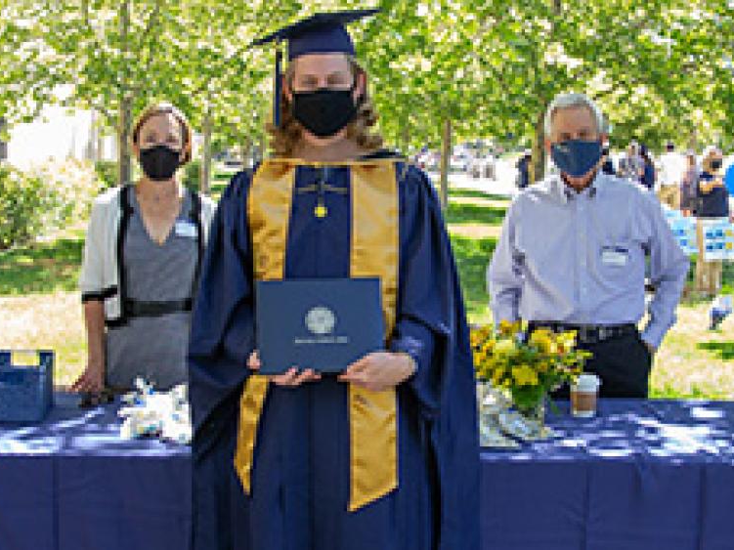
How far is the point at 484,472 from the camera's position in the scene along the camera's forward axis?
11.2ft

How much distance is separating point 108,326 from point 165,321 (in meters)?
0.23

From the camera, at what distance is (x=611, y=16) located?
12.2 m

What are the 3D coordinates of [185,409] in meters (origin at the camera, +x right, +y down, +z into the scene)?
(-0.61, 0.45, 3.66)

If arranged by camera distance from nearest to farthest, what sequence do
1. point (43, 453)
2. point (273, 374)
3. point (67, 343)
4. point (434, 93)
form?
point (273, 374)
point (43, 453)
point (67, 343)
point (434, 93)

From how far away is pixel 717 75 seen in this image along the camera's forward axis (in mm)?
11765

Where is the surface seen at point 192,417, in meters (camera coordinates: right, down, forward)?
(-0.46, 0.37, 2.86)

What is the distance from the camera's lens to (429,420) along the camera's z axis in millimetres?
2751

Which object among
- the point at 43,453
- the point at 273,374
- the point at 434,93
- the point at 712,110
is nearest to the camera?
the point at 273,374

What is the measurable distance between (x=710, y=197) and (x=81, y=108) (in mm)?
8147

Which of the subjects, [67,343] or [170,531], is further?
[67,343]

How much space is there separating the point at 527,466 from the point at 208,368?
3.83 ft

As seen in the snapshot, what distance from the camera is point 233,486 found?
2.82 metres

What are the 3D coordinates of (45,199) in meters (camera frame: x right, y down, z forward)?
(-5.27, -1.23, 17.94)

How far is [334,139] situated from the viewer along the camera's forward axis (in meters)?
2.83

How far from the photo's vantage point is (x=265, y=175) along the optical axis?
2777 millimetres

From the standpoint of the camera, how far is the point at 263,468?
2.69 metres

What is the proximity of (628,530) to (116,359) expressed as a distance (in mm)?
1970

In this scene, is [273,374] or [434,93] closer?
[273,374]

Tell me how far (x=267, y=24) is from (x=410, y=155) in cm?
1510

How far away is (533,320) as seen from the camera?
4.27 metres

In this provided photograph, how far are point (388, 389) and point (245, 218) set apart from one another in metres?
0.56
